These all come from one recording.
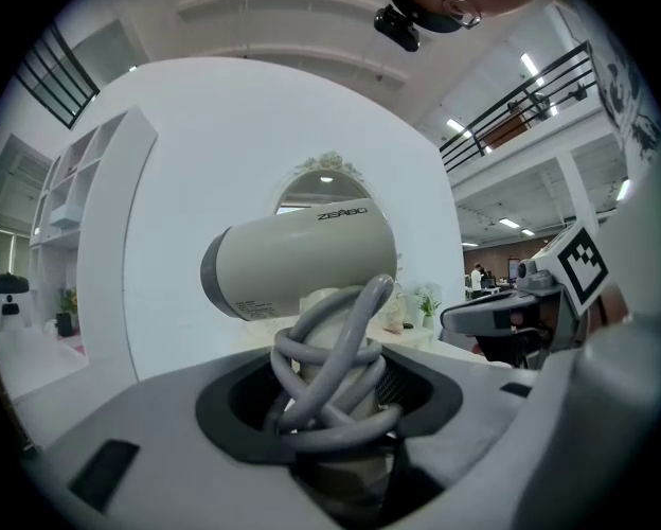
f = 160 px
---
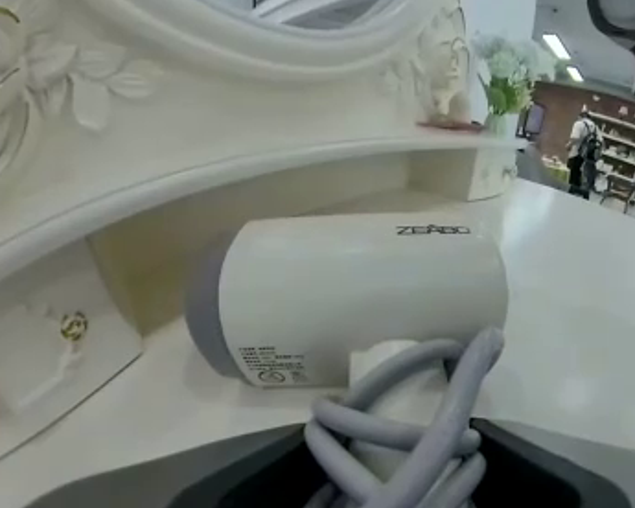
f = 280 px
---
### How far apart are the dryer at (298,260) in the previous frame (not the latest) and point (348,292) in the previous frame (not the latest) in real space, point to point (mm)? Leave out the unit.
35

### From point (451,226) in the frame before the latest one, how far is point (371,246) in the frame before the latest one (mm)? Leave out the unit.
1154

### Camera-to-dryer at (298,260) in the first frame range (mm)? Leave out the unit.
95

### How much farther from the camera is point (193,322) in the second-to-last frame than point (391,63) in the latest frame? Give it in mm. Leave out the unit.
171

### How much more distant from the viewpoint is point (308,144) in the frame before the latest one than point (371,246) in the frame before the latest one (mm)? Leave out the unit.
540

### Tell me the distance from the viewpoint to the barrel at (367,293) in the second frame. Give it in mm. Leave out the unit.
101

